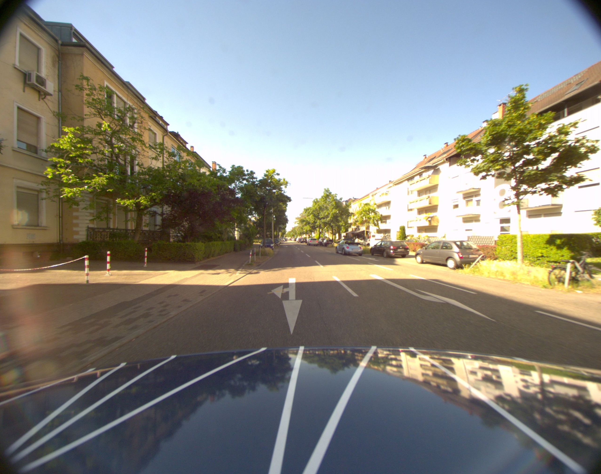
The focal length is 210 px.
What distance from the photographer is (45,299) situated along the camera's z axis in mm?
5860

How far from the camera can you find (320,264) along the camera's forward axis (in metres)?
13.2

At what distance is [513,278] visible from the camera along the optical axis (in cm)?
805

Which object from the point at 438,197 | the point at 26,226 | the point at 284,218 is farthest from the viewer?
the point at 284,218

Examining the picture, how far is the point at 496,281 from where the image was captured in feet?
27.1

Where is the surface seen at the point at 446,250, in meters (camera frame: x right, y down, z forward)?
(8.00, 0.76, 11.62)

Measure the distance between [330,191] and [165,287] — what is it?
112ft

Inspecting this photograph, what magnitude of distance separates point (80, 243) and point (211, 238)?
752 cm

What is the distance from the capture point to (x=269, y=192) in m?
20.4

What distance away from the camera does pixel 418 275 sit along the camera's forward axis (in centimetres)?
949

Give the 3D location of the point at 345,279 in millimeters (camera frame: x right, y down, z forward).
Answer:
(1830, 1706, 8539)

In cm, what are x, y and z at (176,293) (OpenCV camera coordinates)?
(-393, 177, 677)

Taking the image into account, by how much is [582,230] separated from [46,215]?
109 ft

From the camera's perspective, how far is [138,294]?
6445 millimetres

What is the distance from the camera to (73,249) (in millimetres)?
11560

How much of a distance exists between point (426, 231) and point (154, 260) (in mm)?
32697

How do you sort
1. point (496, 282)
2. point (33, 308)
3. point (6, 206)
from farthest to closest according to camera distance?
point (6, 206) > point (496, 282) > point (33, 308)

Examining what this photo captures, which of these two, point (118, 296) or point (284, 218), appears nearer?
point (118, 296)

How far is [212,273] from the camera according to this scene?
10076 millimetres

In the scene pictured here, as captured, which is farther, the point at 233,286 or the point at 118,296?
the point at 233,286

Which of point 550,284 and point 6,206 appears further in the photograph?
point 6,206

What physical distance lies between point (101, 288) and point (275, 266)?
7.87m

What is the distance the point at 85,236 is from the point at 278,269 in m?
11.2
